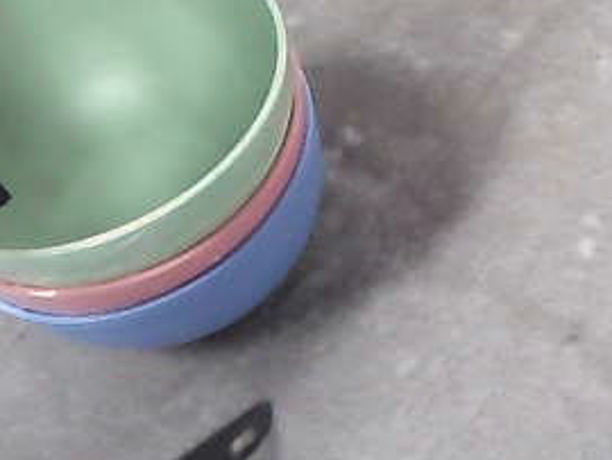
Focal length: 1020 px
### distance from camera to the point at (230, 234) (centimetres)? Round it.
36 centimetres.

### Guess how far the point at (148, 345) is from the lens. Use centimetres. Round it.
38 centimetres.

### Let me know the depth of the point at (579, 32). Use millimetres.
460 millimetres.

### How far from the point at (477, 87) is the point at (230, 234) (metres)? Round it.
0.16 metres.

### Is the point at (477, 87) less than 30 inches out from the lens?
Yep.

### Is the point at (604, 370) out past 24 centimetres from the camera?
Yep.

